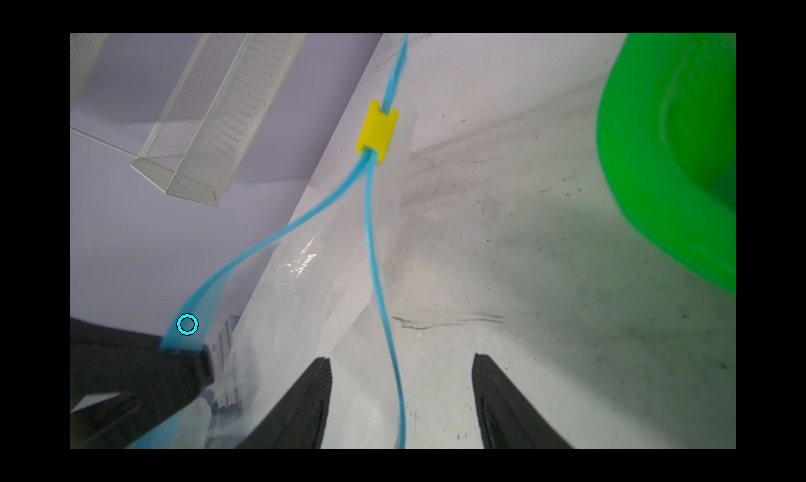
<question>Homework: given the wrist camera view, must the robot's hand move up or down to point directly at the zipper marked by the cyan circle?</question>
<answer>up</answer>
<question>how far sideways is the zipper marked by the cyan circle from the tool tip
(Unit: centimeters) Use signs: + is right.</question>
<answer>-7.1</answer>
